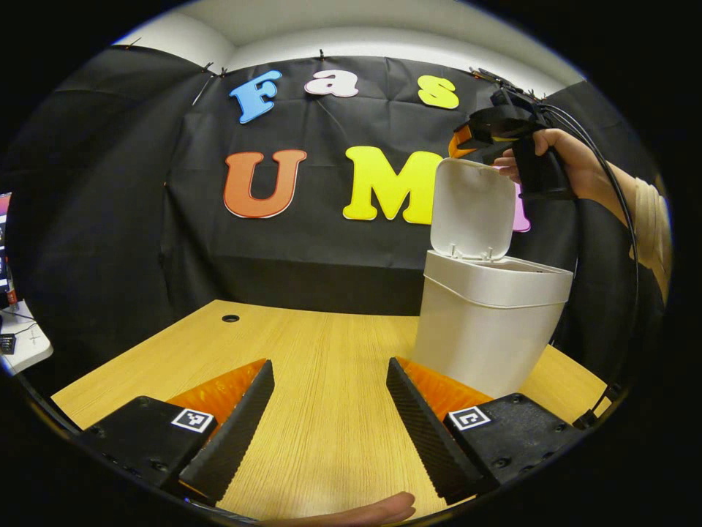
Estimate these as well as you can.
[request] Is the wooden desk at pixel (314, 380) out past 30 inches from the camera?
[reply] No.
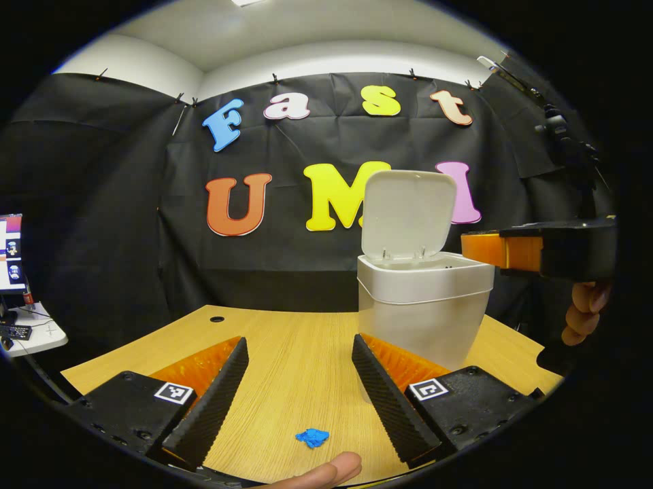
[request] Is the spot at pixel (314, 98) out past 20 inches from the camera?
[reply] Yes.
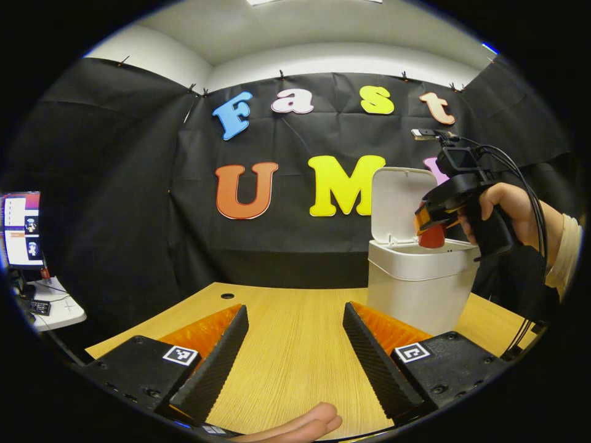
[request] Is the open garbage bin at pixel (420, 283) out past 22 inches from the camera?
[reply] No.
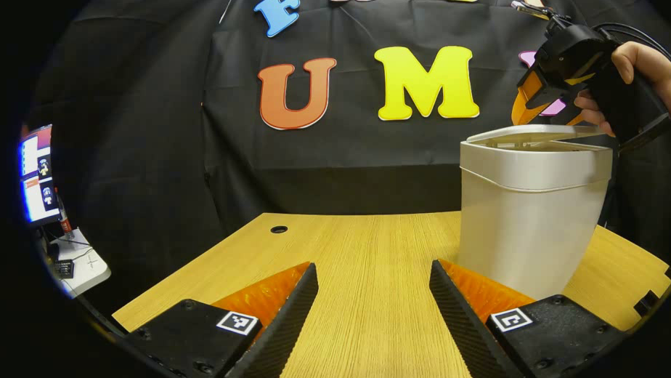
[request] Is the spot at pixel (283, 205) out past 50 inches from the camera?
[reply] No.
